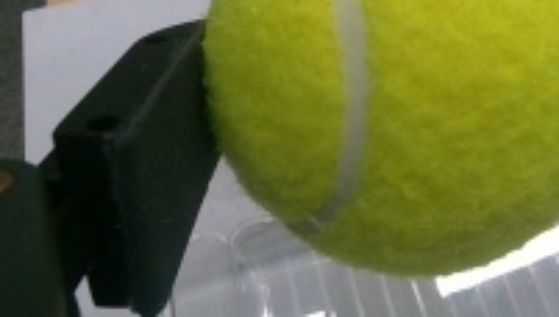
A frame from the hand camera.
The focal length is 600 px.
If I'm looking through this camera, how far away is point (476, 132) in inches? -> 3.1
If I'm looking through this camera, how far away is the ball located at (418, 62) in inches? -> 3.0
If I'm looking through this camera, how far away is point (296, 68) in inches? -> 3.3
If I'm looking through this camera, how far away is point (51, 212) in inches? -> 3.0
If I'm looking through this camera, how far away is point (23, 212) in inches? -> 2.9
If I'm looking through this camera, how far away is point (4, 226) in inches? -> 2.9
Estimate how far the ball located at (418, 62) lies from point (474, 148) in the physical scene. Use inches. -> 0.6
